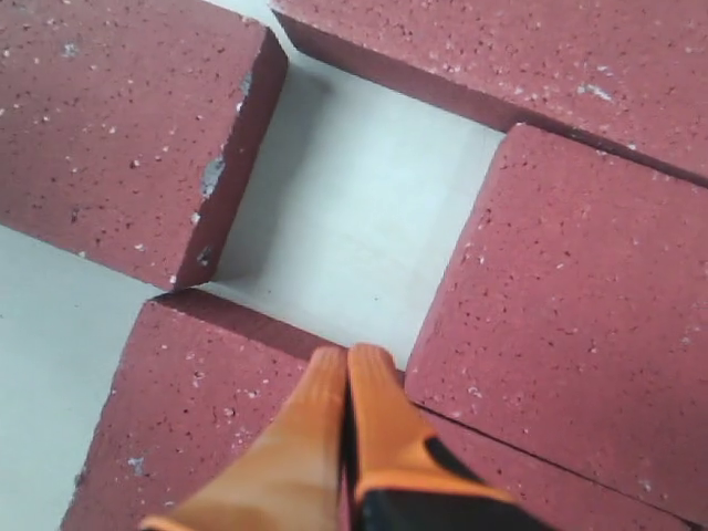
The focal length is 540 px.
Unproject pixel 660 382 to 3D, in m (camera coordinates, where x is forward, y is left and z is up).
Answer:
(0.210, -0.118, -0.053)

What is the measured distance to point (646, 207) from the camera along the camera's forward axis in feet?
0.686

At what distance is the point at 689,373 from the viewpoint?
0.208m

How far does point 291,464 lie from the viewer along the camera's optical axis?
2.86 inches

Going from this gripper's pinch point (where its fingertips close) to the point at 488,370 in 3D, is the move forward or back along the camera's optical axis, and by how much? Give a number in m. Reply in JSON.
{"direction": "forward", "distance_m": 0.097}

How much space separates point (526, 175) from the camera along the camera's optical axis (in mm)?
214

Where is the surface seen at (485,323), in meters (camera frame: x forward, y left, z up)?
(0.217, -0.053, -0.032)

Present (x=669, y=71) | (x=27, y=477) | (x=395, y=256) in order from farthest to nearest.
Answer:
(x=27, y=477) → (x=395, y=256) → (x=669, y=71)

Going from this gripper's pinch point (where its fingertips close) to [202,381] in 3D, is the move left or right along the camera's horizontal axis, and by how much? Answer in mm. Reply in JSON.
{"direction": "left", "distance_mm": 63}

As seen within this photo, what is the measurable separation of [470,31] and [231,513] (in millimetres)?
200

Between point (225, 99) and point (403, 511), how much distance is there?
19.7cm

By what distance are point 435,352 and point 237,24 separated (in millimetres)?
157

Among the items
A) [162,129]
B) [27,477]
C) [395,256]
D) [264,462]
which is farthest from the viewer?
[27,477]

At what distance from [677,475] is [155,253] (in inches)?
8.86

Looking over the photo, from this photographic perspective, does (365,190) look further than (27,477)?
No

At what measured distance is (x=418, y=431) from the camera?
0.082 meters

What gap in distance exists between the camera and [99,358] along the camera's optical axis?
0.933 ft

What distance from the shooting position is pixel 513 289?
216 mm

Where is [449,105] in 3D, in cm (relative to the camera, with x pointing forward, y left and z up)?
(25.2, -4.5, 6.3)

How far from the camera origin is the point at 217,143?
0.228 metres

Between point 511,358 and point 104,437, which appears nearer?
point 511,358

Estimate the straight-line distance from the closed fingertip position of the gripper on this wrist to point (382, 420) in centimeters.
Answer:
3.6

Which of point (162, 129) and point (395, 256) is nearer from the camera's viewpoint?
point (162, 129)

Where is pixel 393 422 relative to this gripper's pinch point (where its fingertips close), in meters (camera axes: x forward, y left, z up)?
(-0.036, -0.007, 0.004)

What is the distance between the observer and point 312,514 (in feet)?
0.199

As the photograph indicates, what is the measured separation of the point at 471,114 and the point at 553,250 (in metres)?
0.077

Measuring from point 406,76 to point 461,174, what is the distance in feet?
0.186
